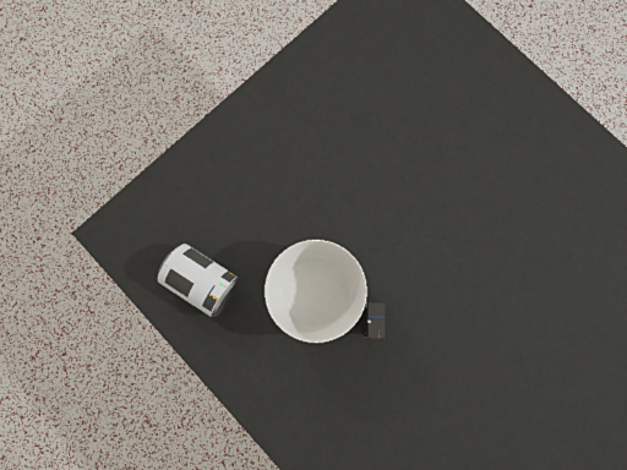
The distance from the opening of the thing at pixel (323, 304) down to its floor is 0.101 m.
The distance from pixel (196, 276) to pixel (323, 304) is 0.211 m.
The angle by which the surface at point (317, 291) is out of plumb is 90°.
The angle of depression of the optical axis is 82°.
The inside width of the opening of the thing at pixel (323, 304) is 0.144 m.
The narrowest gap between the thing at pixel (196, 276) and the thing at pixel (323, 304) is 0.054 m.
